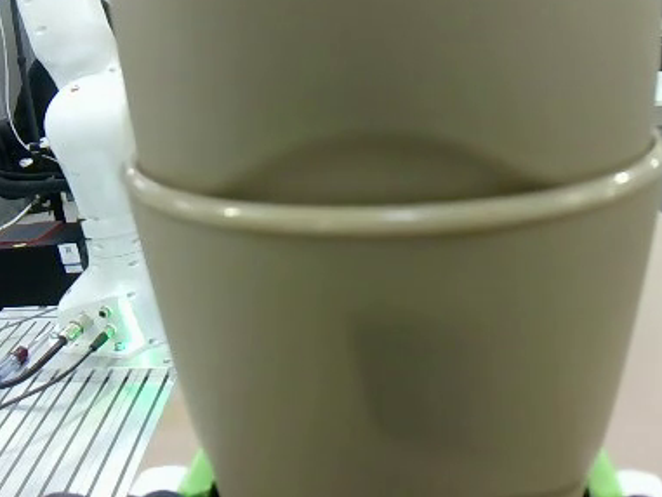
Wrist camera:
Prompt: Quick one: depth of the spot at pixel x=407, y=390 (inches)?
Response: 2.7 inches

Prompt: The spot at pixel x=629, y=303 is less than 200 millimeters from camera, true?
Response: yes

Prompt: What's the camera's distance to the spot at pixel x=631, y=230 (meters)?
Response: 0.066 meters

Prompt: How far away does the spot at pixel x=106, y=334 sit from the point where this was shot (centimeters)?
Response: 84.7 centimeters

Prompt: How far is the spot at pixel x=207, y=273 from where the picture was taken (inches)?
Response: 2.7 inches

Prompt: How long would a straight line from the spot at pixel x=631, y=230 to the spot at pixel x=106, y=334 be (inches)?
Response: 34.1 inches

